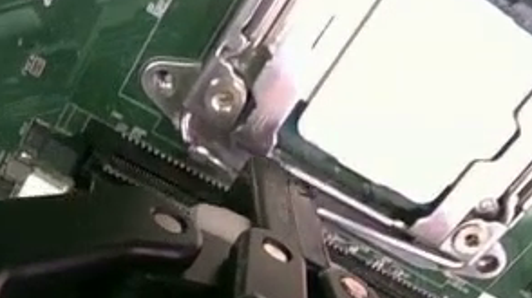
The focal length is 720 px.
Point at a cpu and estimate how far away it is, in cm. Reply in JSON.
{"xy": [426, 82], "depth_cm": 15.1}
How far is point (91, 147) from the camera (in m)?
0.156
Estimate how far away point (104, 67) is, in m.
0.157
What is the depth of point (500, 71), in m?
0.150
